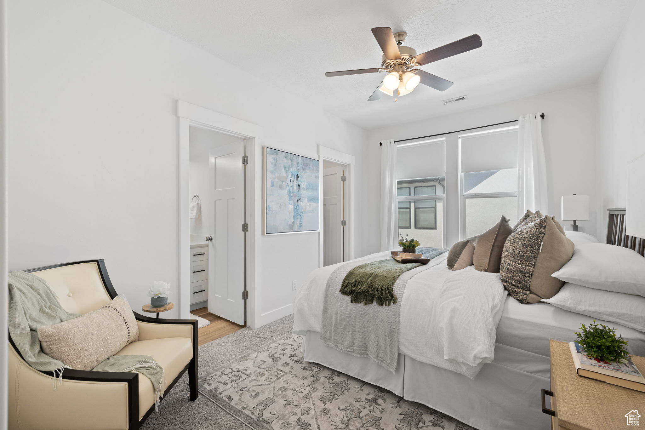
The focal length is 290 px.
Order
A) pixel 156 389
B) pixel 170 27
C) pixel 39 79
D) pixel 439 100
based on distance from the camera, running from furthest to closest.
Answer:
1. pixel 439 100
2. pixel 170 27
3. pixel 39 79
4. pixel 156 389

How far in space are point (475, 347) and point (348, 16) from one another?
7.64ft

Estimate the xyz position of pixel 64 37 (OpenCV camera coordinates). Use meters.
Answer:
(-1.66, -1.14, 1.89)

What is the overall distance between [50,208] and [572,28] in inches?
156

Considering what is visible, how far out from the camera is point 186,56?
256 centimetres

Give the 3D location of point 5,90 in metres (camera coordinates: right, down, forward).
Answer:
(-0.41, -0.16, 0.38)

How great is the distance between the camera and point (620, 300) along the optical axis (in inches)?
54.0

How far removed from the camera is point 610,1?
6.63ft

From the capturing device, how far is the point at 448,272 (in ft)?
6.86

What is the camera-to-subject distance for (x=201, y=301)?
3822 millimetres

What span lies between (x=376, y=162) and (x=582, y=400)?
4281 mm

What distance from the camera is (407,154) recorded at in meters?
4.67

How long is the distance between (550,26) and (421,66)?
108cm

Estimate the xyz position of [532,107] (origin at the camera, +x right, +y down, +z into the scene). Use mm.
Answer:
(2587, -1325, 3625)

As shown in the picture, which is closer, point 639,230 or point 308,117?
point 639,230

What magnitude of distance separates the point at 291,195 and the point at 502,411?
270 cm

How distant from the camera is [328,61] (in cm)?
282

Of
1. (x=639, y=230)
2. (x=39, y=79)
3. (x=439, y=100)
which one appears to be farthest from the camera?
(x=439, y=100)

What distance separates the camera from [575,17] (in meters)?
2.18

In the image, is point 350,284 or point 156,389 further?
point 350,284

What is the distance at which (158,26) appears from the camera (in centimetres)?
234

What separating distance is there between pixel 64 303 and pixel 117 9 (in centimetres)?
205

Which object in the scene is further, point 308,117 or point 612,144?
point 308,117
